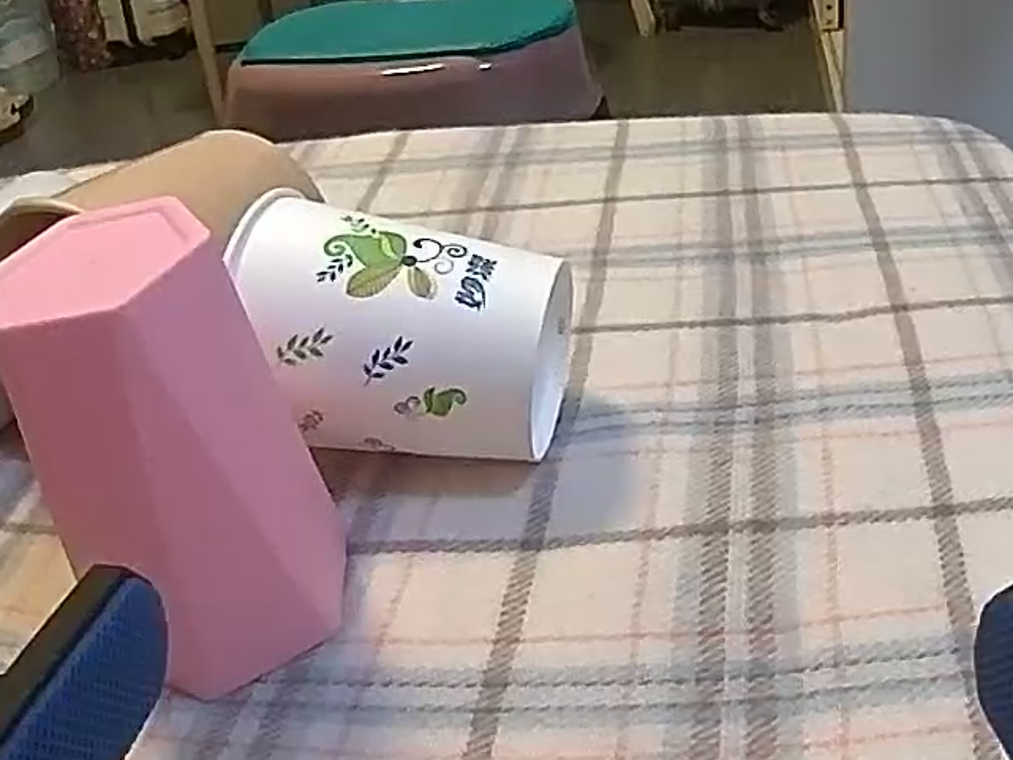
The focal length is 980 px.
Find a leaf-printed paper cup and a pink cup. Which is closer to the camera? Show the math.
Leaf-printed paper cup: pixel (413, 338), depth ≈ 22.6 cm
Pink cup: pixel (176, 466), depth ≈ 17.2 cm
Compare the depths: 17.2 < 22.6
Closer to the camera: pink cup
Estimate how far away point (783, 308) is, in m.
0.308
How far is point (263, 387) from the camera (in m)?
0.191
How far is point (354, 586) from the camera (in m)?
0.221
